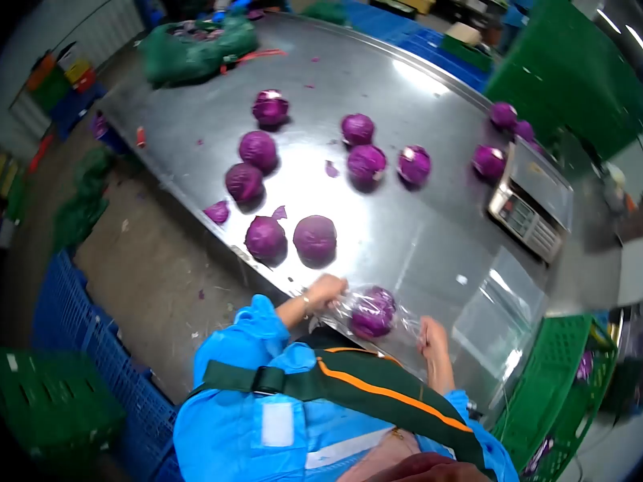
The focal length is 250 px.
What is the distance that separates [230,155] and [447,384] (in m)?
0.859

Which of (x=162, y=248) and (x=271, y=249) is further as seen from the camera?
(x=162, y=248)

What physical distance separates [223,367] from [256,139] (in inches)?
23.12

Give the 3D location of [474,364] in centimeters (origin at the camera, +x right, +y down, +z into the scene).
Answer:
(43.5, 36.4, 55.1)

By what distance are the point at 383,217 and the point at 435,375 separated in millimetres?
449

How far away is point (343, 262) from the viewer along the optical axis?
0.634m

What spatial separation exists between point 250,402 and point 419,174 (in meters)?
0.647

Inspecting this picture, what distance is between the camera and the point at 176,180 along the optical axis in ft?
2.342

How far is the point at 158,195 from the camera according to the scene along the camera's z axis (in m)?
1.675

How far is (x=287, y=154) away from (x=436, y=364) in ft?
2.294

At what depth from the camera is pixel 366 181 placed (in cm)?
69.8

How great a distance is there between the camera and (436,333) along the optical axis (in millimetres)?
473

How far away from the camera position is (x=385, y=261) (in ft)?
2.105

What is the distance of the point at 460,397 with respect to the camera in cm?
33.4

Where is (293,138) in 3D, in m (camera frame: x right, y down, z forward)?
(-0.095, -0.330, 0.747)

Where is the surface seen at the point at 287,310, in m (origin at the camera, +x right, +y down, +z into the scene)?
(-0.063, 0.128, 0.443)

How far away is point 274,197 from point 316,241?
0.851 feet

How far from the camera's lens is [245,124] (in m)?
0.779

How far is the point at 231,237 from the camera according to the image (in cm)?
63.9
